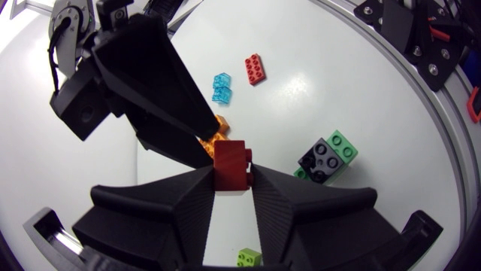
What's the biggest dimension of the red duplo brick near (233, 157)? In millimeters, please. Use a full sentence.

Physically, the red duplo brick near (233, 157) is about 34 millimetres in length.

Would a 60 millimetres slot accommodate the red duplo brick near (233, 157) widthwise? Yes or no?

Yes

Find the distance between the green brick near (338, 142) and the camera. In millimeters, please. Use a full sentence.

The camera is separated from the green brick near (338, 142) by 133 millimetres.

